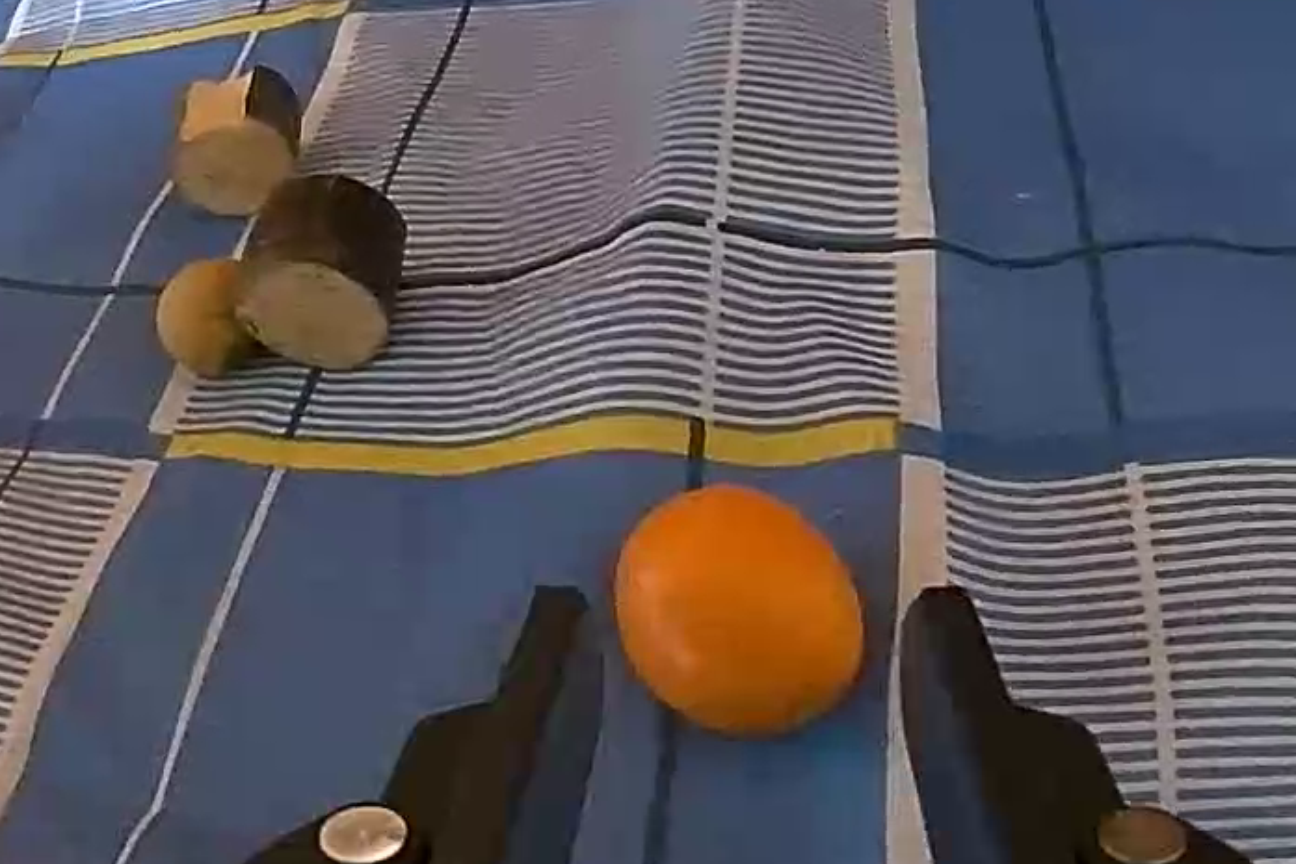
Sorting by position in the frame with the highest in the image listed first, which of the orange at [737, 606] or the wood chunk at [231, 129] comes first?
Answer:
the wood chunk
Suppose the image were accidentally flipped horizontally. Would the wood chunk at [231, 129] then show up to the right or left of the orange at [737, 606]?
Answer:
right
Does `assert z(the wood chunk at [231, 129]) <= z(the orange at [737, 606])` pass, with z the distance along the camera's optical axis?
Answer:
no
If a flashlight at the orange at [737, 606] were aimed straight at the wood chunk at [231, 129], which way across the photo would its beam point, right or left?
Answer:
left
